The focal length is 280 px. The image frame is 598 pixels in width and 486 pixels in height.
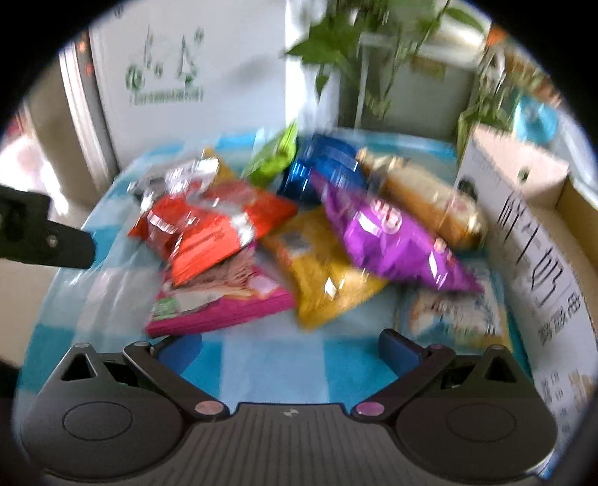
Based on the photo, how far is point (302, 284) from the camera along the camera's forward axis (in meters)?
0.16

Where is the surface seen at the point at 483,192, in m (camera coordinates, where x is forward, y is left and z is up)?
(0.197, -0.169, 0.056)

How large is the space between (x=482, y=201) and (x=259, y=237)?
0.19 metres

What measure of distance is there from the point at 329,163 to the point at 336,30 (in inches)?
10.09

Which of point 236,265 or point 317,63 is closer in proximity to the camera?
point 236,265

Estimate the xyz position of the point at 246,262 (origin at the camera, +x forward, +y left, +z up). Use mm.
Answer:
(156, 25, -4)

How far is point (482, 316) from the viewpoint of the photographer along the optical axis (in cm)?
13.6

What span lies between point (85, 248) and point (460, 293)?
208mm

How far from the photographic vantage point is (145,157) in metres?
0.35

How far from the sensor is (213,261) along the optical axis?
0.497 ft

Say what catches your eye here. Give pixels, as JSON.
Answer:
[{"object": "open cardboard box", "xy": [538, 239]}, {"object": "pink packet", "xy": [224, 303]}]

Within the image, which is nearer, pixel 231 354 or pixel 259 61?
pixel 231 354

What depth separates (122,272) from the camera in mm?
183

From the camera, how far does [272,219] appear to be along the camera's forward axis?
0.18 m

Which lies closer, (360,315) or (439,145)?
(360,315)

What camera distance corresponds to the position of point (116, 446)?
0.117 ft

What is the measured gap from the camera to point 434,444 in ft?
0.13

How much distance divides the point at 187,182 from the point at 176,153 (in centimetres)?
21.2
